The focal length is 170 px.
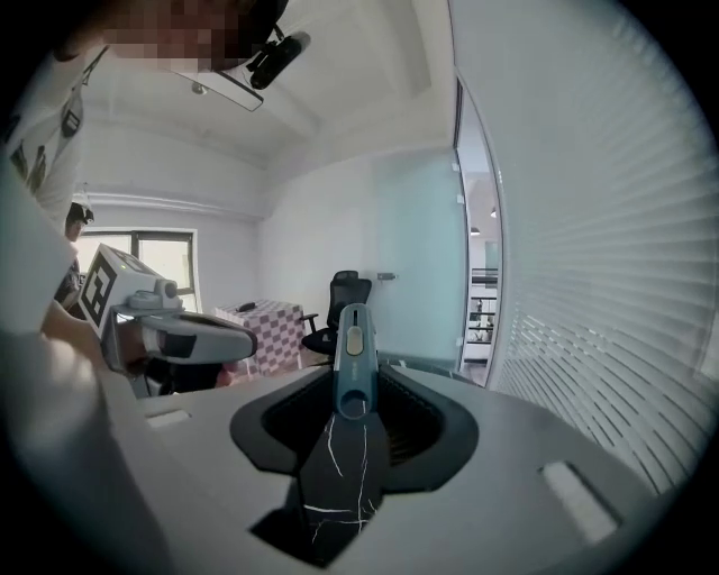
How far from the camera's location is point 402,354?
5.905 feet

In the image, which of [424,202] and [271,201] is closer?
[424,202]

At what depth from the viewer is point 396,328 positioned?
1802 millimetres

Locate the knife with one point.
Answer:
[353, 336]

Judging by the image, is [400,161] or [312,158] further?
[312,158]

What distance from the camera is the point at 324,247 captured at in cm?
207.9

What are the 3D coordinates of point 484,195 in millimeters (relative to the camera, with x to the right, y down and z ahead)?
(2003, -1436, 2199)

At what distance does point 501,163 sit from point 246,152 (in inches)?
139.35

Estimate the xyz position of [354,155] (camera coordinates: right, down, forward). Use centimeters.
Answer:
(-7.8, -163.2, 183.9)

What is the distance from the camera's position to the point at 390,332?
183.2cm

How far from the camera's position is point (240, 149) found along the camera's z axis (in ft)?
6.77

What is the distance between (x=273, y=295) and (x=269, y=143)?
260.3 cm

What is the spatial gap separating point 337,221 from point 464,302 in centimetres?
166.3

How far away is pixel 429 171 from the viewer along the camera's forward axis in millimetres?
1478

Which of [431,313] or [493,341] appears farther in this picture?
[431,313]

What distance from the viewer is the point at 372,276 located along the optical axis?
1.85 metres

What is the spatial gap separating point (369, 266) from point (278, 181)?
7.092 feet

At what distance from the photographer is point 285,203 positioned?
2.30m
